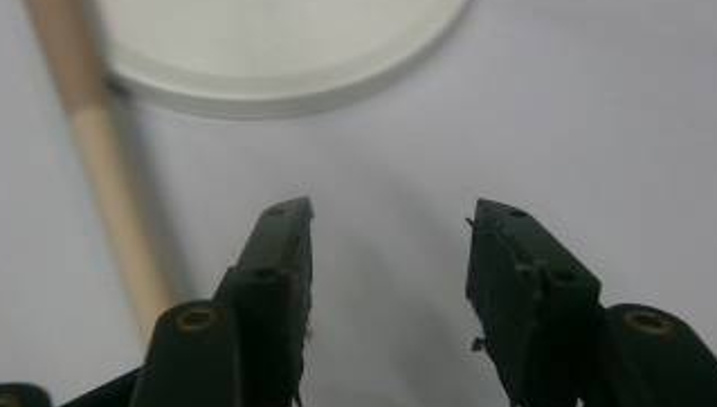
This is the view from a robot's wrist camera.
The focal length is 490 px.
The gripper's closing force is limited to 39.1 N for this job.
Which sits closer to the camera, the surface at (225, 100) or the surface at (524, 365), in this frame?
The surface at (524, 365)
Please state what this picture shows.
The picture shows an open two-fingered dark gripper over a pale surface, with a light wooden rod-like object and the rounded edge of an off-white object nearby.
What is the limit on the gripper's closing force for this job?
The closing force is limited to 39.1 N.
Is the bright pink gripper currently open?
It is open, but black, not pink.
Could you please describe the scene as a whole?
A dark gripper with two separated jaws extends into view from the bottom, above a plain, pale surface. A slender wooden object runs down the left side, and an off-white object with a curved rim is partly visible at the top. The background is somewhat out of focus.
